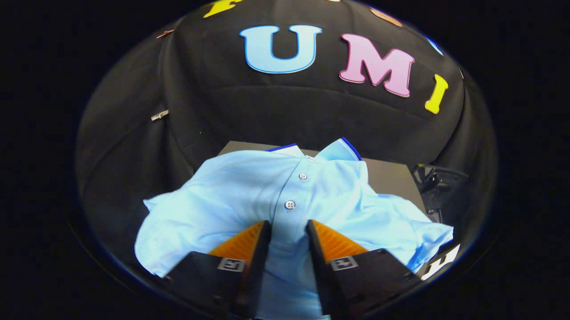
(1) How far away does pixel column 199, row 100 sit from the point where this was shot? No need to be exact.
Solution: Approximately 60 cm.
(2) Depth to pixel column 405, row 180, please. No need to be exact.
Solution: Approximately 22 cm.
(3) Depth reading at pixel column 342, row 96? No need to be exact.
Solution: Approximately 56 cm.
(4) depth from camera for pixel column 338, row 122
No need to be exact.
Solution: Approximately 66 cm.
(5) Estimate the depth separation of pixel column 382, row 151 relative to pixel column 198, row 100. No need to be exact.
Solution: Approximately 14 cm.
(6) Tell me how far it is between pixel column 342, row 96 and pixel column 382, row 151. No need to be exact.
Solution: Approximately 45 cm.
